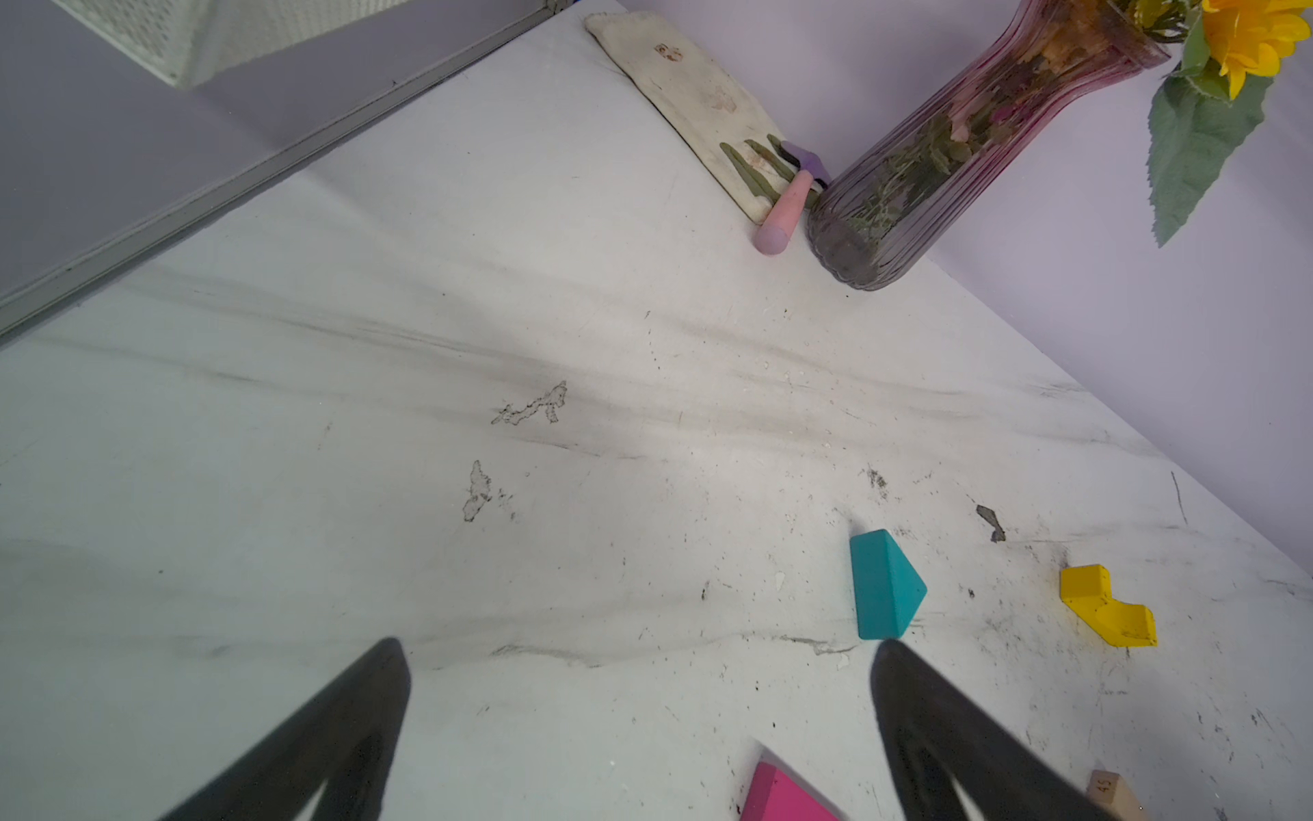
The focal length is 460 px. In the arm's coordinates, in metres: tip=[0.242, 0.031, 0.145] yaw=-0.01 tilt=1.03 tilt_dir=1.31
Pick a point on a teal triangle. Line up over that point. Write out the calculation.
Teal triangle: pixel (886, 579)
Going straight down, the gripper lands at: (520, 679)
Offset right in the picture ≈ 0.204 m
Offset up in the picture ≈ 0.048 m
Picture right, in the arm's axes = (cos(yaw), sin(yaw)) = (cos(-0.01), sin(-0.01)) = (1.000, -0.010)
Picture up, in the arm's axes = (-sin(yaw), cos(yaw)) = (0.010, 1.000)
Move = offset right * picture right + offset up * picture up = 0.204 * (1.000, -0.010) + 0.048 * (0.010, 1.000) = (0.204, 0.046) m
Goal = tip + move = (0.242, 0.031) + (0.204, 0.046) = (0.446, 0.077) m
Distance to move = sqrt(0.204^2 + 0.046^2) = 0.209 m
Lined up before the move (within 0.02 m)? 0.209 >= 0.02, so no
